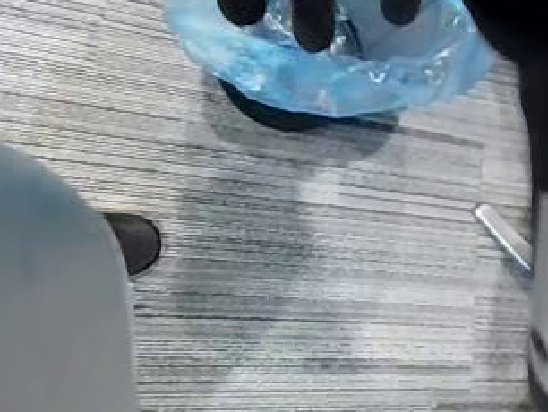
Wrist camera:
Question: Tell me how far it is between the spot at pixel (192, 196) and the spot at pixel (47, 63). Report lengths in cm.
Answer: 18.4 centimeters.

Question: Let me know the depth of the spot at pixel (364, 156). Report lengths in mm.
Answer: 615 millimeters.

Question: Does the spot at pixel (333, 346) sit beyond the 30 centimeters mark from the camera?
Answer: Yes.

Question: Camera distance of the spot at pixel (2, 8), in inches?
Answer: 21.4 inches.

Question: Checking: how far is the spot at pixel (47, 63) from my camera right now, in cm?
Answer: 55.0 centimeters.

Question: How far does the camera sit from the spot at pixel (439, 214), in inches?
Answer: 24.9 inches.

